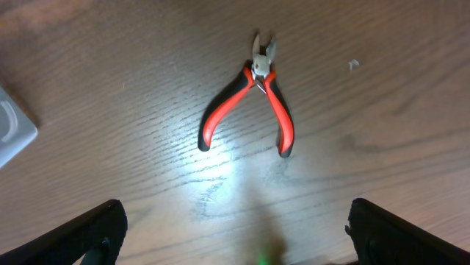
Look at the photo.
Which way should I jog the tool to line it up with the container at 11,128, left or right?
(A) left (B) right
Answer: (A)
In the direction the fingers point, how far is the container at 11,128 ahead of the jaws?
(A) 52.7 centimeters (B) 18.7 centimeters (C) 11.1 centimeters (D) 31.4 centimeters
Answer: (C)
